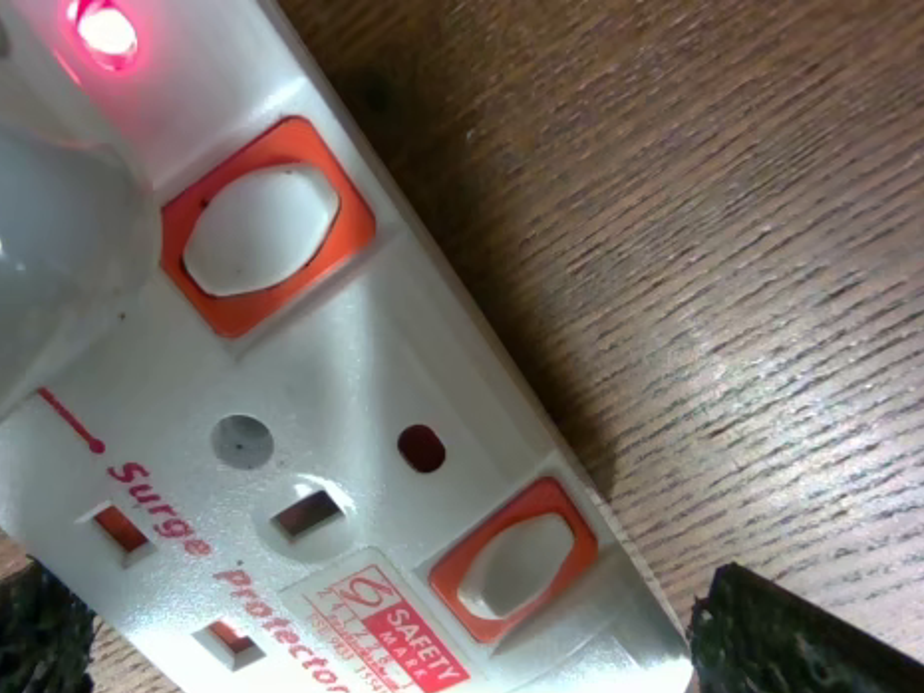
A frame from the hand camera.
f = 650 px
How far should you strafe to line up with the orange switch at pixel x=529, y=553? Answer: right: 17 mm
